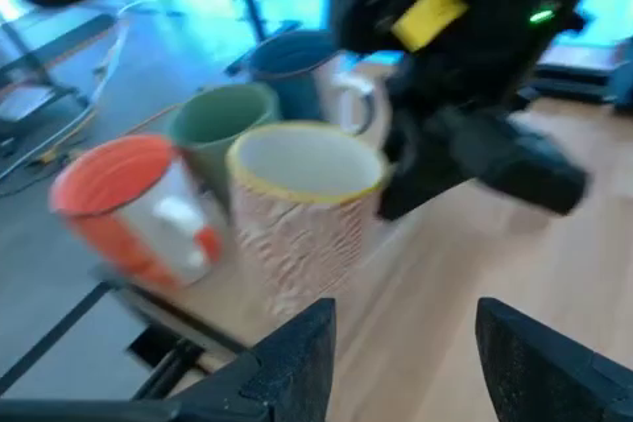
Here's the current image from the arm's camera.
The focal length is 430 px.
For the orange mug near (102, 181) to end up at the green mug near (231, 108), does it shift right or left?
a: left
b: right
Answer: b
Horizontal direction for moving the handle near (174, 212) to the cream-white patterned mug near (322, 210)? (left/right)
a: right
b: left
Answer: a
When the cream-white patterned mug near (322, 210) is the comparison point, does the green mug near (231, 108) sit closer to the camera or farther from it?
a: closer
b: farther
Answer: b
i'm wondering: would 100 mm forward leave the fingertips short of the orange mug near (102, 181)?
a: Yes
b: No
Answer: a
